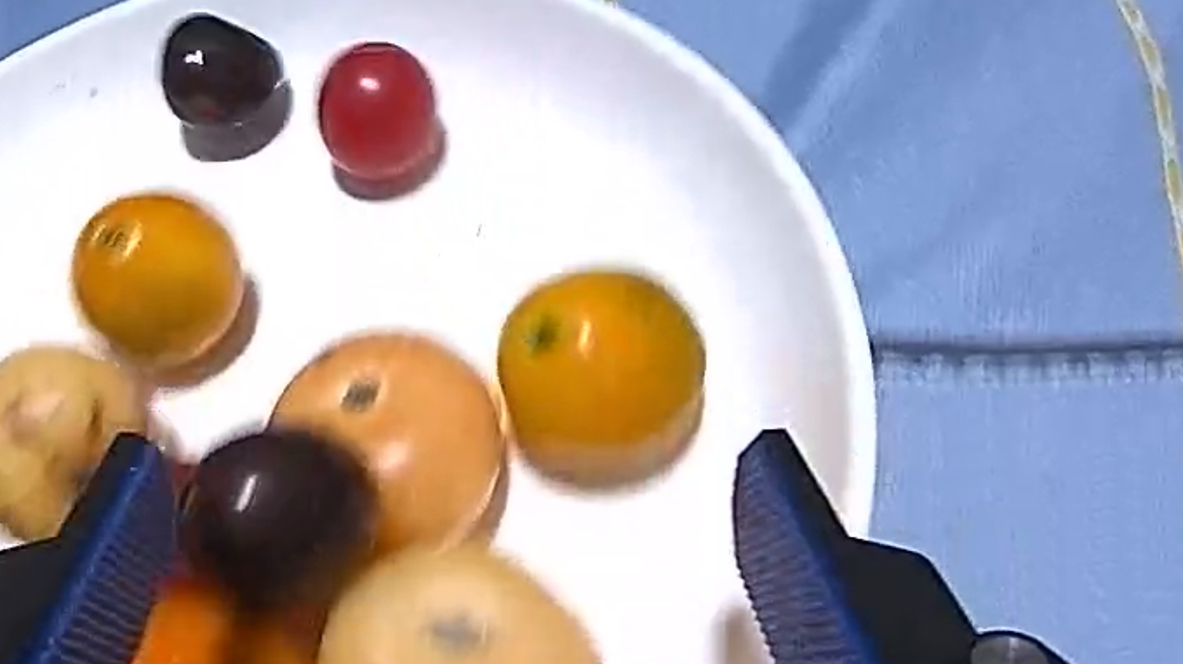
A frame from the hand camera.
> As a diptych made by cutting this image in two, which panel omits the red cherry tomato at column 378, row 112, left or right?
right
> After the wrist spins the camera 360 degrees about its viewing axis, where does the red cherry tomato at column 378, row 112 appear, right or left?
left
